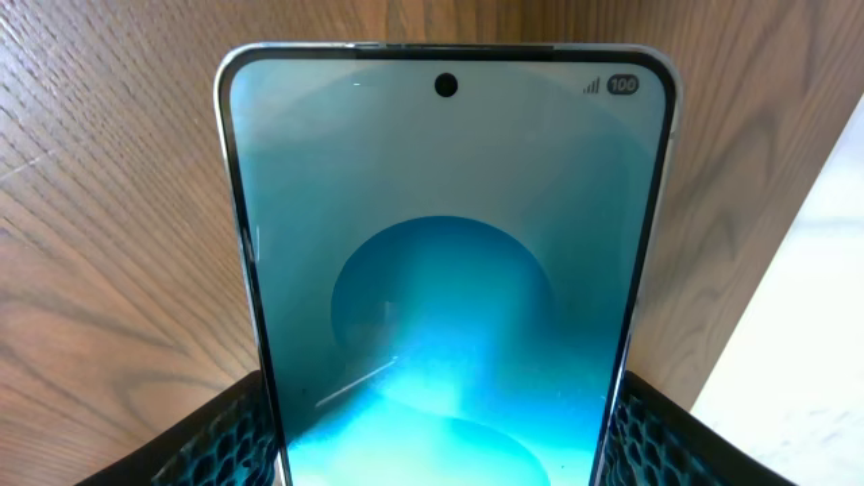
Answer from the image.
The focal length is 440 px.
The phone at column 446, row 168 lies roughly 2.1 inches from the fingertips.
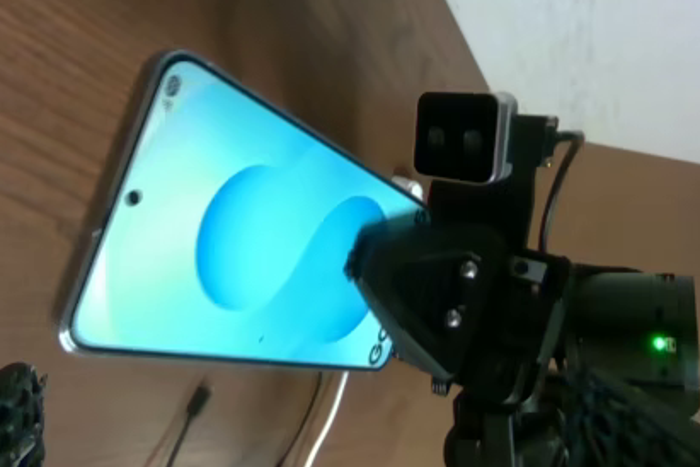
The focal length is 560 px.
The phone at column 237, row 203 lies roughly 2.2 inches from the fingertips.
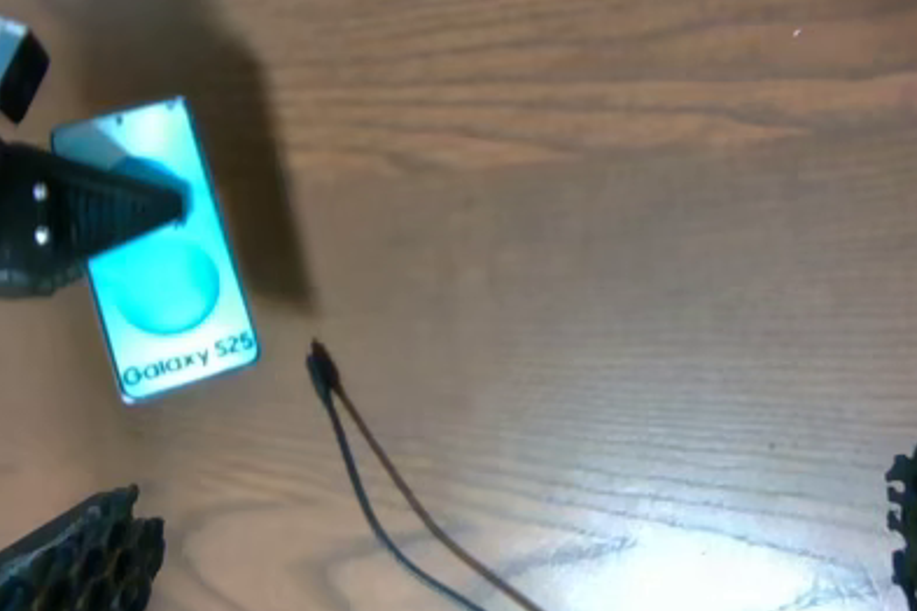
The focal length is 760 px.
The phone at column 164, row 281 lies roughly 12.9 inches from the fingertips.
